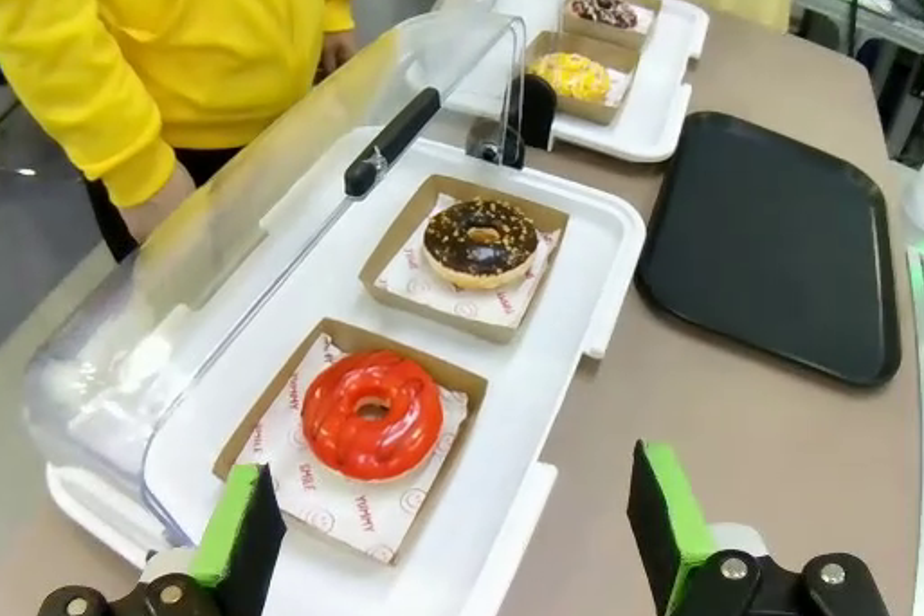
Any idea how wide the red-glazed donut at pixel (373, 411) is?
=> approx. 8.9cm
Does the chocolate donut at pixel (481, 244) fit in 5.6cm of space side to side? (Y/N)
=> N
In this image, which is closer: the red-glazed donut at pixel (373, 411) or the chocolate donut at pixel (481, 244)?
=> the red-glazed donut
